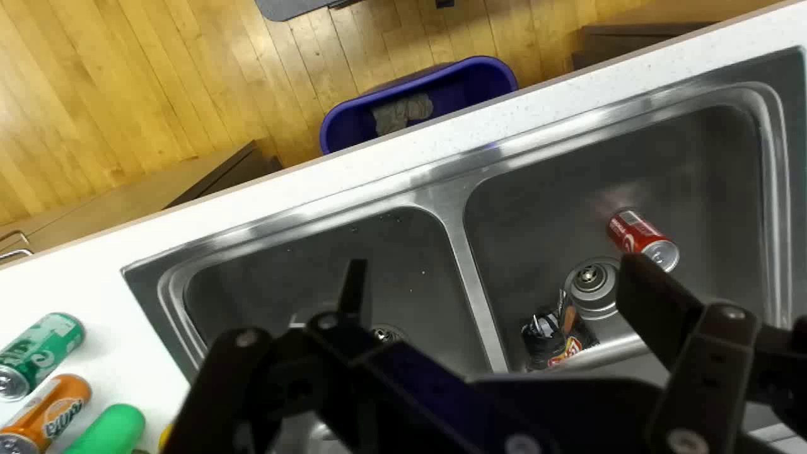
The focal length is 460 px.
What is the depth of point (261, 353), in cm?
10.2
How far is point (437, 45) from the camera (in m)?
1.28
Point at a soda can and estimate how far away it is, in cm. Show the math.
Position in the image: (43, 345)
Endpoints: (18, 336), (50, 372)
Span in the image = sqrt((50 - 18)^2 + (372 - 336)^2) = 48 px
Actual span: about 5.7 cm
Distance = focal length * actual span / span in the image = 460 * 5.7 / 48 = 54.6 cm
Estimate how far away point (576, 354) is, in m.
0.75
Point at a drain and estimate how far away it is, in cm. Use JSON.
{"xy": [589, 285], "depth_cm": 79.2}
